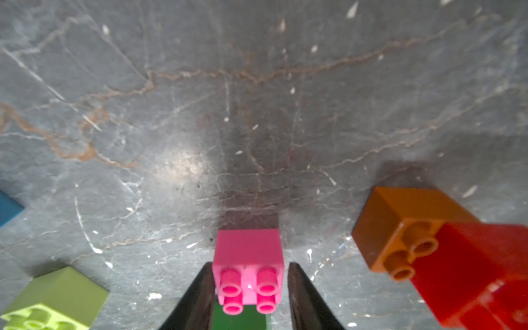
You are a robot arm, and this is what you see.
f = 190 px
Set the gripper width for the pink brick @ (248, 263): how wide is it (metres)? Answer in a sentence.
The pink brick @ (248, 263) measures 0.03 m across.
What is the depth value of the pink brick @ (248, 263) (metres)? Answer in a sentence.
The z-distance from the camera to the pink brick @ (248, 263) is 0.08 m.
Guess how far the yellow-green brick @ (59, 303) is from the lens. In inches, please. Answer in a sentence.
The z-distance from the camera to the yellow-green brick @ (59, 303) is 4 in.
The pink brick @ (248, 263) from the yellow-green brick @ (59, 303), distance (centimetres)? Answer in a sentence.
Going straight from the pink brick @ (248, 263) to the yellow-green brick @ (59, 303) covers 11 cm.
